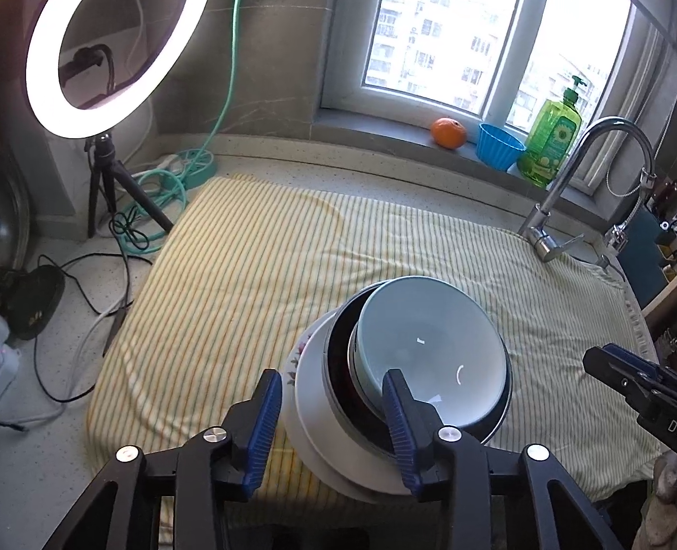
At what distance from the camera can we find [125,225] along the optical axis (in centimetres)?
34.7

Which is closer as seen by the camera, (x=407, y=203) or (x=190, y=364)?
(x=190, y=364)

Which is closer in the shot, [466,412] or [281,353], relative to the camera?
[466,412]

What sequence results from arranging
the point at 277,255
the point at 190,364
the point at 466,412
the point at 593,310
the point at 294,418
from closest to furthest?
the point at 466,412, the point at 294,418, the point at 190,364, the point at 277,255, the point at 593,310

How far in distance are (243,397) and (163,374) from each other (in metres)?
0.09

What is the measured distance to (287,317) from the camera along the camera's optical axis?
12.75 inches

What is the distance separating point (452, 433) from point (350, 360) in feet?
0.34

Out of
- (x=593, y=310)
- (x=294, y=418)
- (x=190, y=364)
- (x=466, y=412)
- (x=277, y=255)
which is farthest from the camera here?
(x=593, y=310)

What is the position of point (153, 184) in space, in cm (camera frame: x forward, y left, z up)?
(46.4, 33.5, 17.3)

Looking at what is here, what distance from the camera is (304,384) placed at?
0.23 metres

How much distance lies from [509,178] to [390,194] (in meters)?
0.28

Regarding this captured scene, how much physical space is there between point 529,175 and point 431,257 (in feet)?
1.35

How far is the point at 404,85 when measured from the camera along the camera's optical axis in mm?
590

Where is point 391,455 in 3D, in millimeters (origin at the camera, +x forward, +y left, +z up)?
(154, -32, -105)

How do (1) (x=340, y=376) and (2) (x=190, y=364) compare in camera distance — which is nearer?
(1) (x=340, y=376)

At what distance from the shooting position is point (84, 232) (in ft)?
1.26

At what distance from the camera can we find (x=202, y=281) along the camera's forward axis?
336 mm

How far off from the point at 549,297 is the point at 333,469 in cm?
42.5

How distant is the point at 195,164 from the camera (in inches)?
20.05

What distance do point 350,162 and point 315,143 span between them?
8.0 centimetres

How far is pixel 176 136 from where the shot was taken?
557 millimetres

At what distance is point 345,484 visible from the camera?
7.77 inches

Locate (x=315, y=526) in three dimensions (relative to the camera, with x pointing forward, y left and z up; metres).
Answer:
(0.221, 0.022, -0.245)
